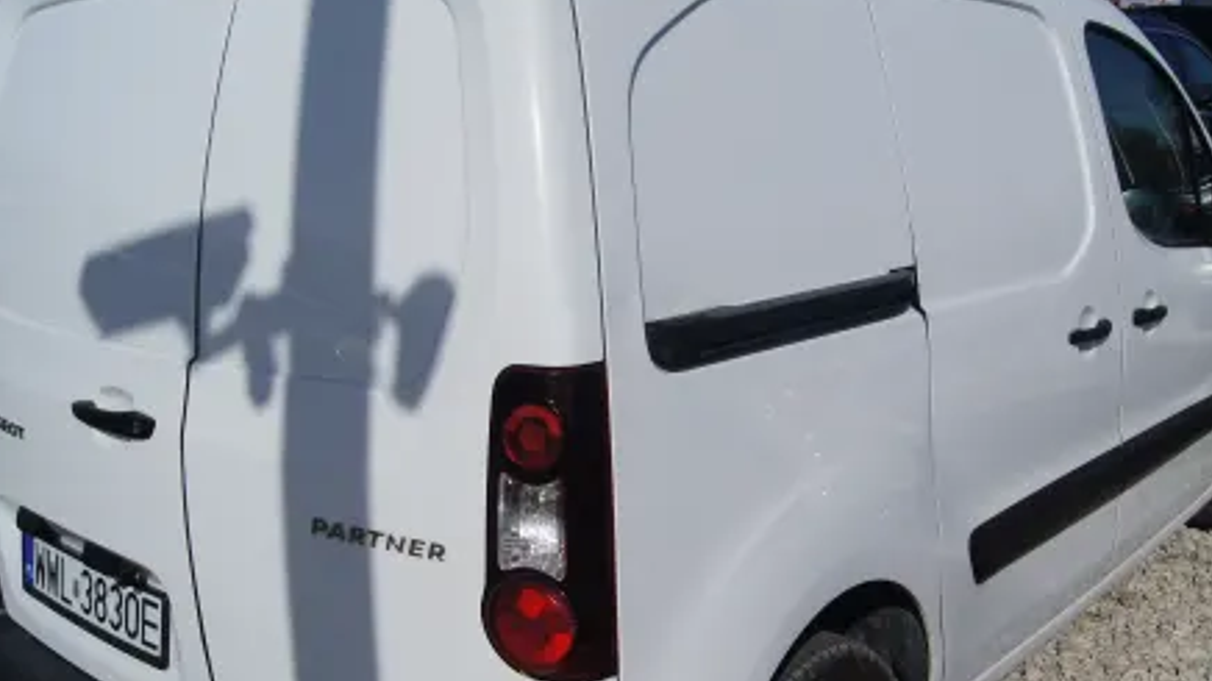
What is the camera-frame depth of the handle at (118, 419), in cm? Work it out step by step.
Opposite edges: (71, 409), (155, 427)
Actual span parallel to the image plane ≈ 14.3 cm
Span in the image = √((155 − 71)² + (427 − 409)²) = 86 px
Focal length ≈ 1330 px
Depth = focal length × actual span ÷ span in the image = 1330 × 14.3 ÷ 86 = 221.2 cm
